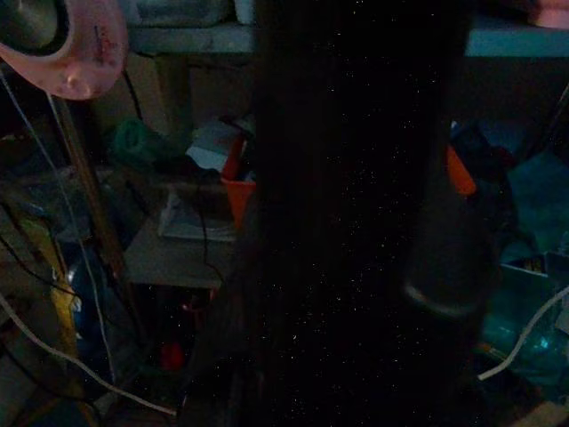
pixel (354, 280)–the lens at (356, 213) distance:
13 mm.
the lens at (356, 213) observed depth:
58 mm.
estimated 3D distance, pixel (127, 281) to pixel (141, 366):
201 mm.
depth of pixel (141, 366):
689 mm.
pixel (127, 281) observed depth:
596 mm.
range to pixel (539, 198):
559 mm.
